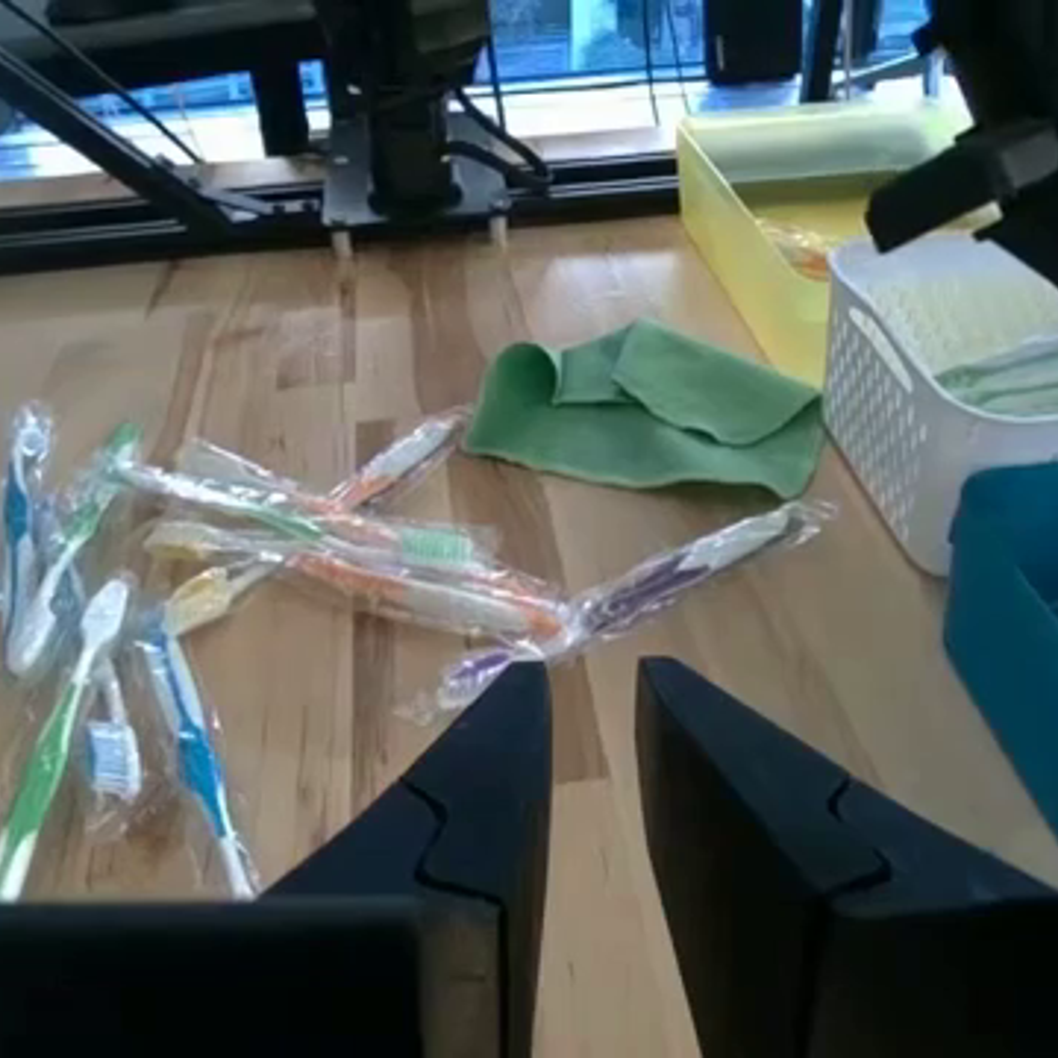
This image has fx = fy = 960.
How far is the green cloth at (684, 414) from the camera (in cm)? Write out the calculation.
Physical size ≈ 16.6 cm
Edge pixels: (489, 372), (822, 445)
Size in the image = √((822 - 489)² + (445 - 372)²) = 341 px
Distance from the camera = focal length · physical size / size in the image = 960 · 16.6 / 341 = 46.7 cm
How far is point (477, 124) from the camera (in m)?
0.668
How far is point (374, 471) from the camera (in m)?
0.449
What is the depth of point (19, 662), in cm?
35.3
